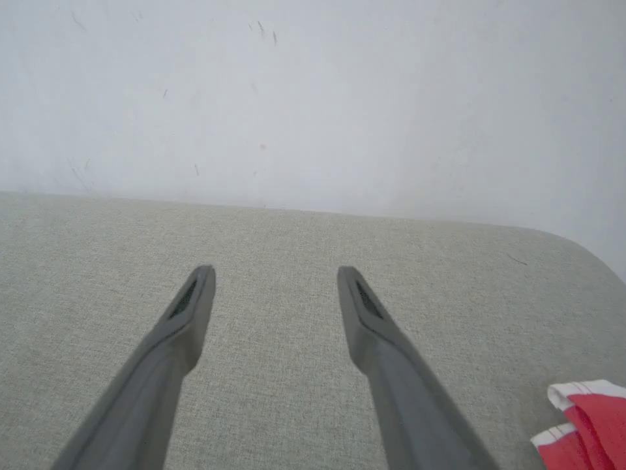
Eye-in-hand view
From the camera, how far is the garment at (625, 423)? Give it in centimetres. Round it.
18 centimetres.

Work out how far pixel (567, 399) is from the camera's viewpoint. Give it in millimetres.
Looks like 206 millimetres.

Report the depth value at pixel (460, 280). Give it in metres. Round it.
It's about 0.33 metres away.

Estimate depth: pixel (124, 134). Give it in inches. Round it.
I'd estimate 21 inches.

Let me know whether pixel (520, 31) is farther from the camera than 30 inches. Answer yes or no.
No

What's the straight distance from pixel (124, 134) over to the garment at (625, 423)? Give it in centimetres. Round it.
Approximately 66 centimetres.

